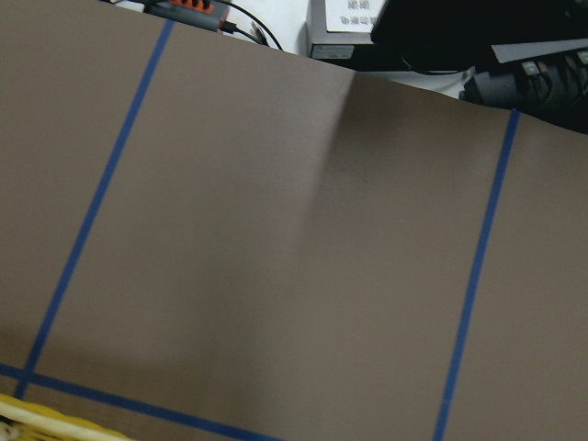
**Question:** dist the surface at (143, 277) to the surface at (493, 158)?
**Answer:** 39.3 centimeters.

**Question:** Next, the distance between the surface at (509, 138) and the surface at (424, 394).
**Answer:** 29.1 centimeters.

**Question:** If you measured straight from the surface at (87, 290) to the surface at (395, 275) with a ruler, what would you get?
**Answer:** 31.0 centimeters.

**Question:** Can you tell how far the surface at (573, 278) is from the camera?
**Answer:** 44.8 centimeters.

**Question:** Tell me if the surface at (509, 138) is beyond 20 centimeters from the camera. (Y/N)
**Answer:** Y.

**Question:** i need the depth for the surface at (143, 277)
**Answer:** 42.5 centimeters.

